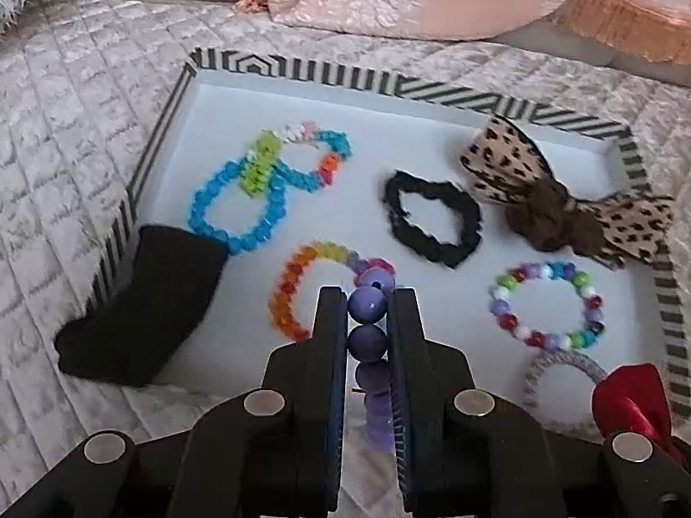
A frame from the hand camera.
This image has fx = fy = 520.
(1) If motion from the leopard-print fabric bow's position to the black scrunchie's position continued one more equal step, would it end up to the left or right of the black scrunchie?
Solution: left
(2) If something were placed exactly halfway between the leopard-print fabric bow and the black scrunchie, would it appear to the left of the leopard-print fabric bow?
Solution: yes
